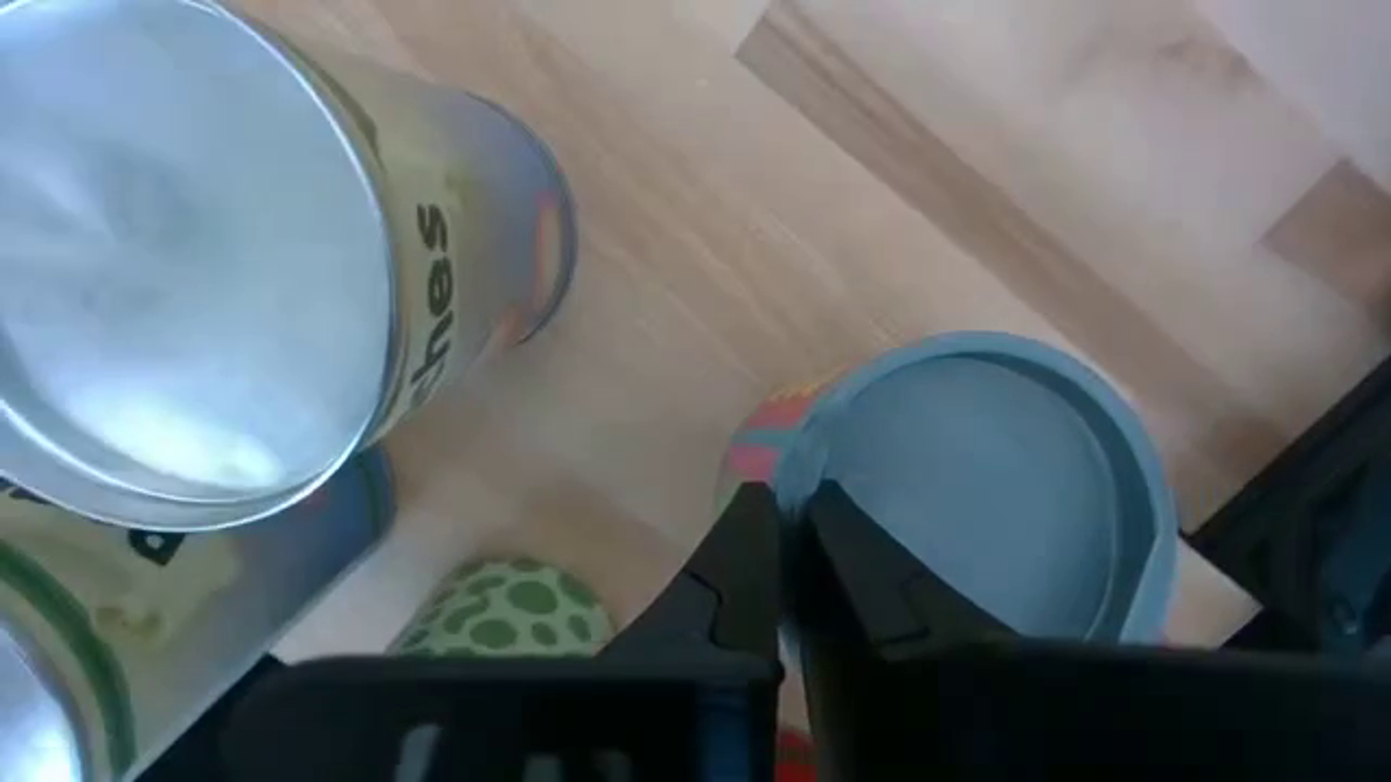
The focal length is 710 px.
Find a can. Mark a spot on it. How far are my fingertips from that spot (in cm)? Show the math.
Where the fingertips would meet: at (768, 516), depth ≈ 10.9 cm
Can: at (287, 224), depth ≈ 8.4 cm
Ahead = object depth - fingertip depth = 8.4 - 10.9 = -2.5 cm
Right of the fingertips ≈ -6.0 cm
Down from the fingertips ≈ -3.9 cm
Straight-line distance = sqrt(ahead^2 + right^2 + down^2) = sqrt((-2.5)^2 + (-6.0)^2 + (-3.9)^2) = 7.6 cm
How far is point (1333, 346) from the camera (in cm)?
21.3
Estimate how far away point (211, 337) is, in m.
0.088
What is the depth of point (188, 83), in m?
0.080
